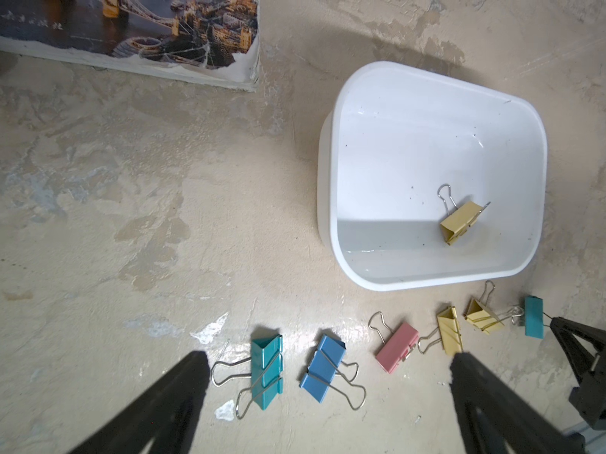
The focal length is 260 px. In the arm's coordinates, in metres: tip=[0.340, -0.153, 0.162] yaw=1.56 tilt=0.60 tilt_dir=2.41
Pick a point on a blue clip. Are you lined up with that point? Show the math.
Blue clip: at (323, 367)
Going straight down, the gripper lands at: (265, 277)
Gap right in the image ≈ 0.051 m
Gap up in the image ≈ -0.083 m
Image right, in the arm's axes = (cos(yaw), sin(yaw)) = (cos(1.56), sin(1.56)) = (0.011, 1.000)
Image up, in the arm's axes = (-sin(yaw), cos(yaw)) = (-1.000, 0.011)
Move = gap right * image right + gap up * image up = 0.051 * (0.011, 1.000) + (-0.083) * (-1.000, 0.011) = (0.084, 0.050) m
Goal = tip + move = (0.340, -0.153) + (0.084, 0.050) = (0.424, -0.103) m
Distance to move = sqrt(0.084^2 + 0.050^2) = 0.098 m
Lined up (within 0.02 m)? 0.098 >= 0.02, so no
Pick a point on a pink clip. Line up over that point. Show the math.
Pink clip: at (397, 347)
Going straight down, the gripper lands at: (265, 277)
Gap right in the image ≈ 0.134 m
Gap up in the image ≈ -0.081 m
Image right, in the arm's axes = (cos(yaw), sin(yaw)) = (cos(1.56), sin(1.56)) = (0.011, 1.000)
Image up, in the arm's axes = (-sin(yaw), cos(yaw)) = (-1.000, 0.011)
Move = gap right * image right + gap up * image up = 0.134 * (0.011, 1.000) + (-0.081) * (-1.000, 0.011) = (0.082, 0.133) m
Goal = tip + move = (0.340, -0.153) + (0.082, 0.133) = (0.422, -0.020) m
Distance to move = sqrt(0.082^2 + 0.133^2) = 0.156 m
Lined up before moving (within 0.02 m)? 0.156 >= 0.02, so no
